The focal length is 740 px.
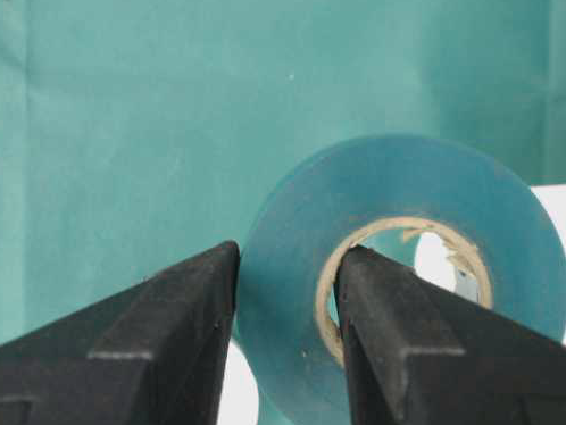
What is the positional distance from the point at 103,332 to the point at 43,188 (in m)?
0.247

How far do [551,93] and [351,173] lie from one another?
0.246 m

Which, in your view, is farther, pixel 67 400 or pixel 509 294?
pixel 509 294

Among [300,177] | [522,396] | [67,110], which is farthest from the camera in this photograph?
[67,110]

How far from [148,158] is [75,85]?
0.045m

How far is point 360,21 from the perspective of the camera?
1.122 ft

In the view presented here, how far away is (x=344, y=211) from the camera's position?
0.467 ft

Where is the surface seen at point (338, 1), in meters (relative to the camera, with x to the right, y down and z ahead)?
(0.025, -0.096, 0.341)

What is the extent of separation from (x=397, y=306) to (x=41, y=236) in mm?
255

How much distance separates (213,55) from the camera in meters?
0.335

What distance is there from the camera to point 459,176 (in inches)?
5.67

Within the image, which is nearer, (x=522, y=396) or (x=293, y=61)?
(x=522, y=396)

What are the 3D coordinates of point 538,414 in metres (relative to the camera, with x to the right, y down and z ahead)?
(0.027, 0.021, 0.077)

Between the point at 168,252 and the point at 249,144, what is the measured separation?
6.2cm

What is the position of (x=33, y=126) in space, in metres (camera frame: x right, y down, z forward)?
(-0.110, -0.038, 0.328)

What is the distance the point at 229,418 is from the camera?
325mm

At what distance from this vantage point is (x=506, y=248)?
146 mm

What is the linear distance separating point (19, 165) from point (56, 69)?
0.045 m

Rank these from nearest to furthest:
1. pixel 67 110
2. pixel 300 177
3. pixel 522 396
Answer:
pixel 522 396
pixel 300 177
pixel 67 110

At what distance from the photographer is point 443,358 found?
8.8 centimetres

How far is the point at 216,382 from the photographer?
13.9cm

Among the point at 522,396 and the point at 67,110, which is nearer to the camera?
the point at 522,396

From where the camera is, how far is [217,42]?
13.19 inches
